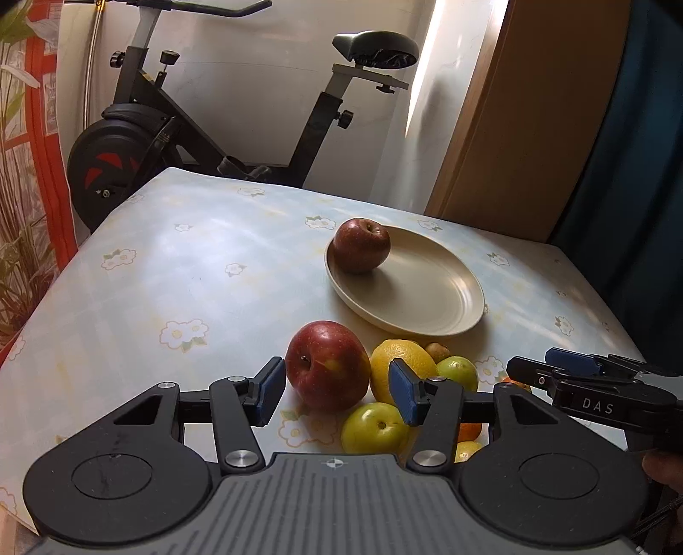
pixel (493, 273) → pixel (219, 150) length (centimeters): 75.1
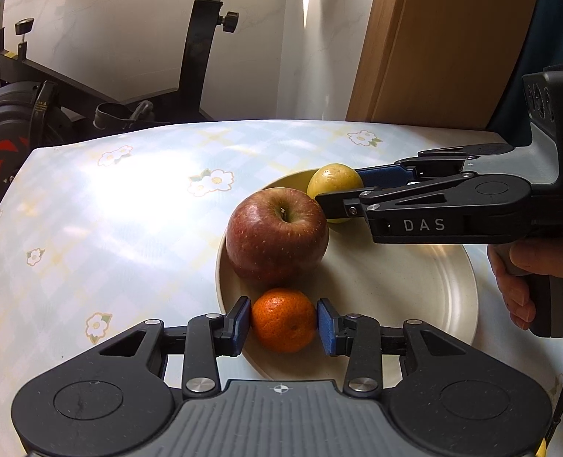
pixel (356, 14) → pixel (488, 200) length (centimeters): 43.2
